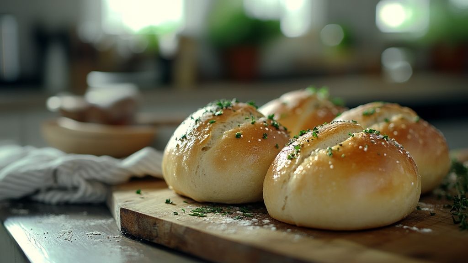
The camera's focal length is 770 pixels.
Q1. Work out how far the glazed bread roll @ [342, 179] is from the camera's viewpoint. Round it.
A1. Roughly 56cm.

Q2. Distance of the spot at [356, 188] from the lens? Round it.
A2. Roughly 56cm.

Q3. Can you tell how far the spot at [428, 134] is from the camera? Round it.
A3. Roughly 70cm.

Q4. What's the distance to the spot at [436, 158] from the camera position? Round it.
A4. Roughly 69cm.

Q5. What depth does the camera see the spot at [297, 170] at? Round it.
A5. Roughly 58cm.

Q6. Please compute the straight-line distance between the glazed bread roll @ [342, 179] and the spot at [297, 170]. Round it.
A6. Roughly 4cm.

